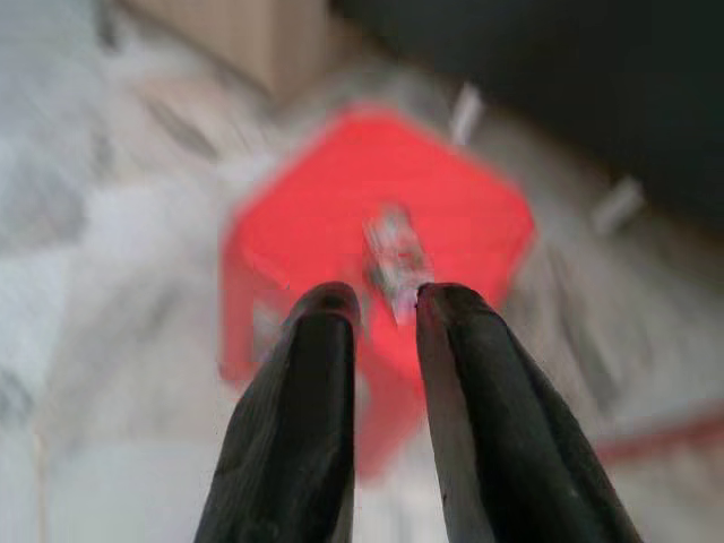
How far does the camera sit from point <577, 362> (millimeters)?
It's 899 millimeters away.
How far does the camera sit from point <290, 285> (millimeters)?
It's 421 millimeters away.
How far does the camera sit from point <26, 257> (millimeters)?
It's 873 millimeters away.
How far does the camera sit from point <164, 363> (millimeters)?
It's 810 millimeters away.
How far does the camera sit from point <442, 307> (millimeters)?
It's 81 millimeters away.
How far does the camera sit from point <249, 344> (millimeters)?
It's 615 millimeters away.
